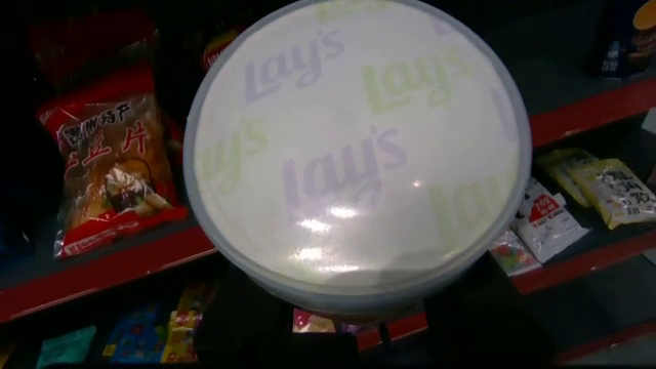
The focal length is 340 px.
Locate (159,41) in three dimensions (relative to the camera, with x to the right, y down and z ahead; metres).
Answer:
(-0.282, -0.253, 0.551)

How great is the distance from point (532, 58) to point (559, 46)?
0.172 feet

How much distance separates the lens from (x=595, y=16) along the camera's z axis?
0.578m

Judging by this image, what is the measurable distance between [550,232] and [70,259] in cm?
88.7

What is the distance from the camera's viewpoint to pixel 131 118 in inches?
18.78

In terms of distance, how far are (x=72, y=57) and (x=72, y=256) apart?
1.070 ft

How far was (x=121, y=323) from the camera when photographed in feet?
2.766

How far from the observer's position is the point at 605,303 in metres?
1.006

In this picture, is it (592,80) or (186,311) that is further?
(186,311)

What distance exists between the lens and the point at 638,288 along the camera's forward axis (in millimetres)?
1018

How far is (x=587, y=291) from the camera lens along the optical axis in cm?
103.2

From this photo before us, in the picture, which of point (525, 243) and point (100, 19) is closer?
point (100, 19)

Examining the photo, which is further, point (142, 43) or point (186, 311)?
point (186, 311)

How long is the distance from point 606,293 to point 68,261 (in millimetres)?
1355

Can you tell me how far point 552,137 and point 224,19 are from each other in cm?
51.4

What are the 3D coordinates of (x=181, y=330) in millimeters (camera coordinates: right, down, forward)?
(-345, 325, 781)

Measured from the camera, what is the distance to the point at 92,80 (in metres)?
0.520

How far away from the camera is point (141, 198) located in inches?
17.17

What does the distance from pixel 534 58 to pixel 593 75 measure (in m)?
0.094

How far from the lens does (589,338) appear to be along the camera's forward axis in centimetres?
95.9

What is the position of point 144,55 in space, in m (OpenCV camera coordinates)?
(-0.300, -0.223, 0.536)
